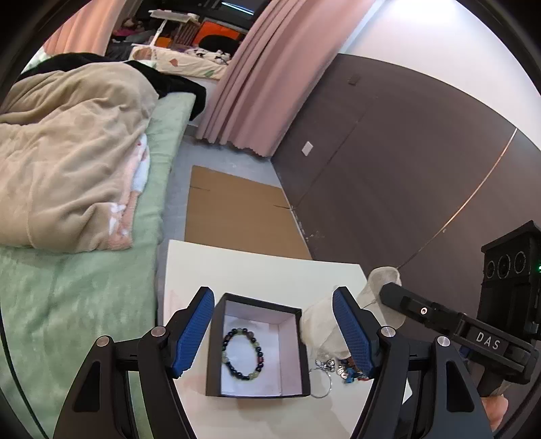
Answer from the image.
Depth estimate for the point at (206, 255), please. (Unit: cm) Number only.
31
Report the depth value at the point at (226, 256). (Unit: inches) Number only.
13
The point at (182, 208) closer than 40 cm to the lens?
No
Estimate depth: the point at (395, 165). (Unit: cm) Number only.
77
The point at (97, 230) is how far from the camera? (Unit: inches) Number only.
8
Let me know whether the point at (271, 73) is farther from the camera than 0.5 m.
Yes
